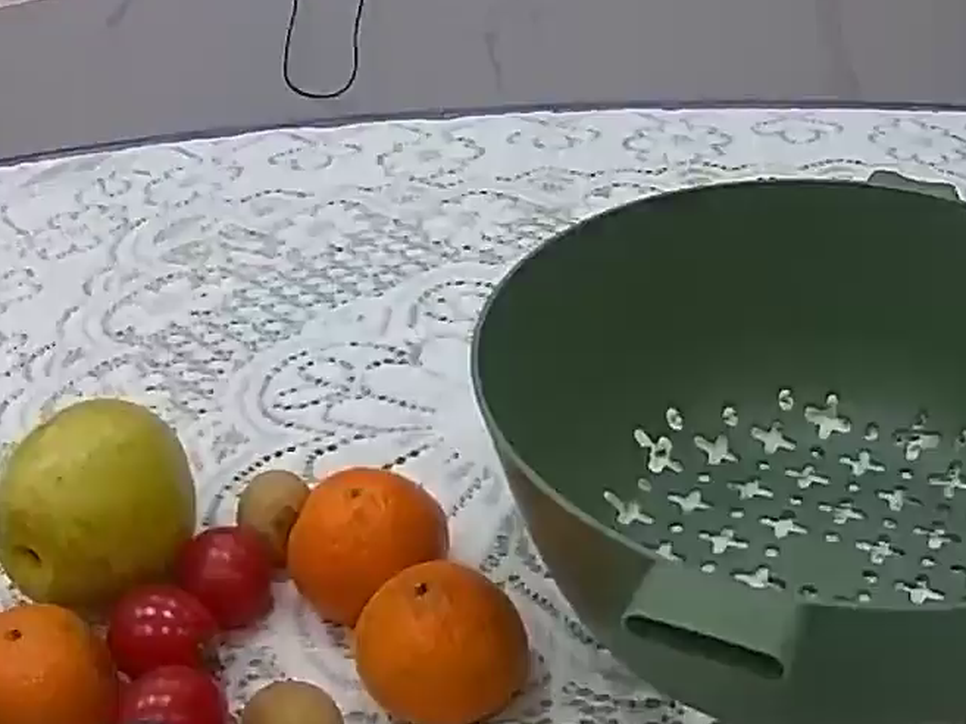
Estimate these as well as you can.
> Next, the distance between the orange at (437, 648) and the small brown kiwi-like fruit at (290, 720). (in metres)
0.041 metres
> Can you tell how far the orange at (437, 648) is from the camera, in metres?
0.269 metres
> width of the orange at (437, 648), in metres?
0.043 metres
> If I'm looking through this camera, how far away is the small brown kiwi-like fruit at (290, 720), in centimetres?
26.6 centimetres
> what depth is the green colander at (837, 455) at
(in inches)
14.2 inches
